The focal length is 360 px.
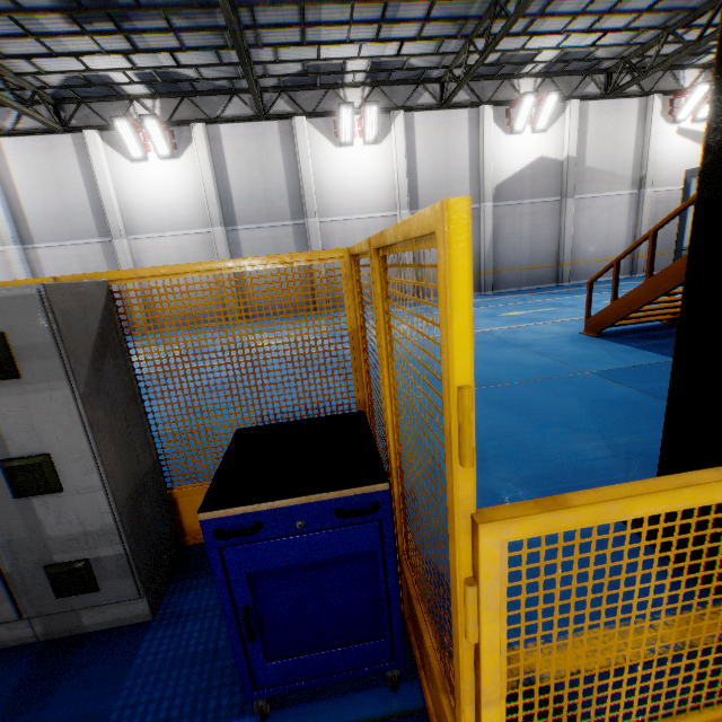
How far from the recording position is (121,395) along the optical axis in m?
2.36

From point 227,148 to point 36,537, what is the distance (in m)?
16.3

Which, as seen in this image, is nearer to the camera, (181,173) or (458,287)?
(458,287)

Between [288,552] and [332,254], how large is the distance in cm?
190

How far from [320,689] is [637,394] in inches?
207

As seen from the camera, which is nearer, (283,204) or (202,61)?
(202,61)

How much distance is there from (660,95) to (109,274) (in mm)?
23347

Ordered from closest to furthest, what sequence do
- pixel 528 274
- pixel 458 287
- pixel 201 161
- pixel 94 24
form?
pixel 458 287 < pixel 94 24 < pixel 201 161 < pixel 528 274

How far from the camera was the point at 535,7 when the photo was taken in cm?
1122

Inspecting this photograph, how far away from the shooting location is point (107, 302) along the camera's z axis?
2.35 meters

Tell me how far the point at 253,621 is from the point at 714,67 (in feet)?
12.2

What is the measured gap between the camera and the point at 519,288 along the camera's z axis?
17.8 m

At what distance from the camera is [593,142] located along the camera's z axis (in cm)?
1655

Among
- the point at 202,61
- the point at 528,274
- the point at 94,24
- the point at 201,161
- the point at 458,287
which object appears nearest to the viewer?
the point at 458,287

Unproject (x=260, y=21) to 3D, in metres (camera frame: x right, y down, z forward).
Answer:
(-2.97, -9.96, 10.61)

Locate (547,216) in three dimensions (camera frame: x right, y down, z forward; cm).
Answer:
(886, -688, 1712)

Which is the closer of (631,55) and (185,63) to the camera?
(185,63)

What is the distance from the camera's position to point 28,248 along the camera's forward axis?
14.8 metres

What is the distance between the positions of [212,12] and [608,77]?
16358mm

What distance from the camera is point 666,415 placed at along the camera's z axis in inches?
100

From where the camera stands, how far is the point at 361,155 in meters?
15.5

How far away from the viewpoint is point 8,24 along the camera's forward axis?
31.8 feet

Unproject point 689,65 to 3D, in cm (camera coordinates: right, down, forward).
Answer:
(1477, -1325, 1622)
